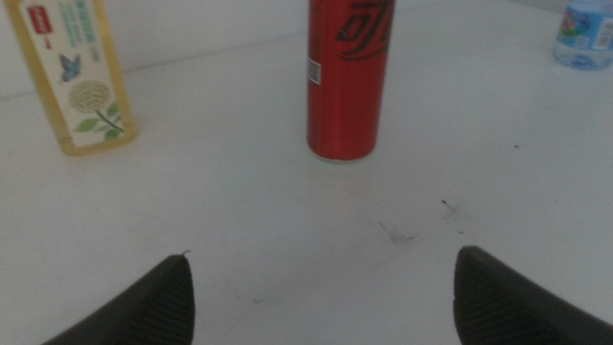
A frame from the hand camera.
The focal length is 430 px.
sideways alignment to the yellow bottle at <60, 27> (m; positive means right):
-0.168
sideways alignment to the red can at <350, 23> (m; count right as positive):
0.022
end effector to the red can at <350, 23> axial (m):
0.176
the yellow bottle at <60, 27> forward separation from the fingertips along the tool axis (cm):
20.7
